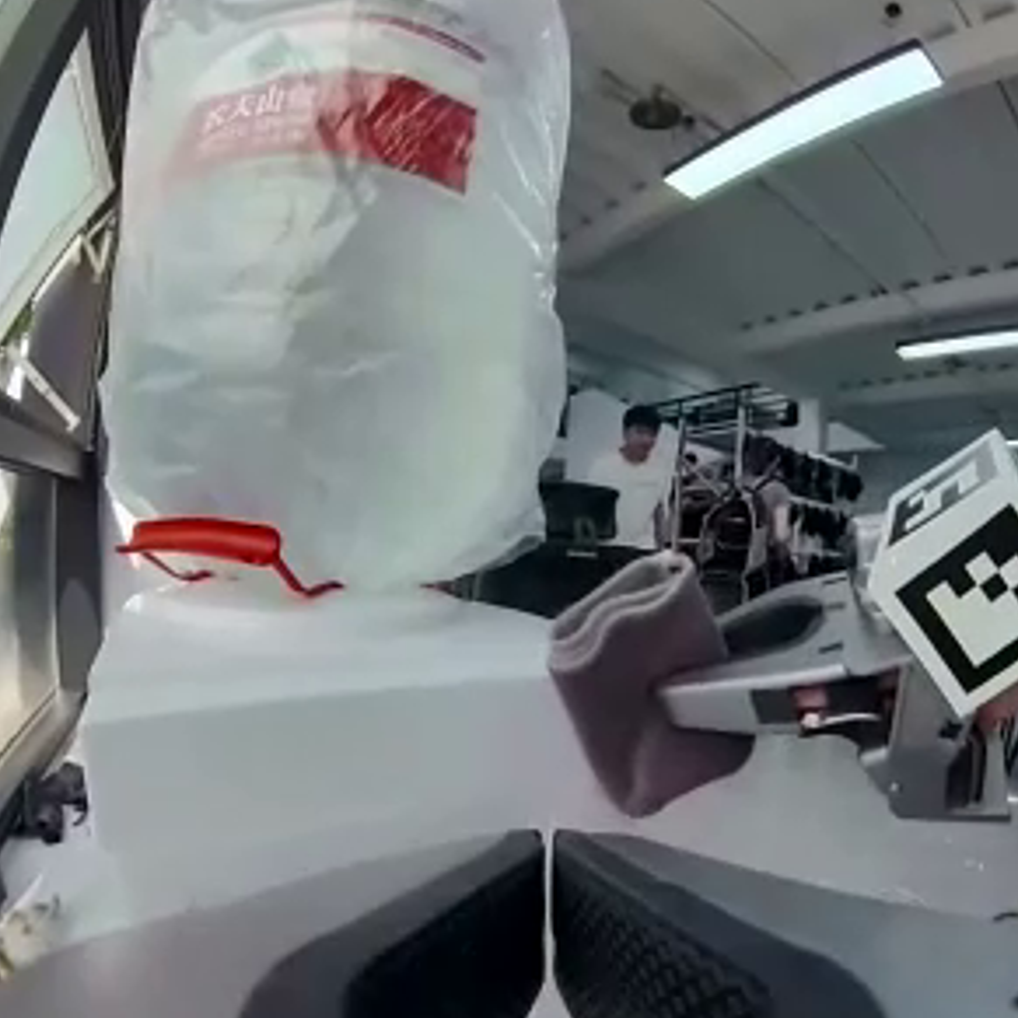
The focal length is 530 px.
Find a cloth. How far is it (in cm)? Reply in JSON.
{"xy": [641, 683], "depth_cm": 24.3}
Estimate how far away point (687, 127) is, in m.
1.971
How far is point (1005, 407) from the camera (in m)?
3.888
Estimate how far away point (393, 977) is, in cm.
6.2
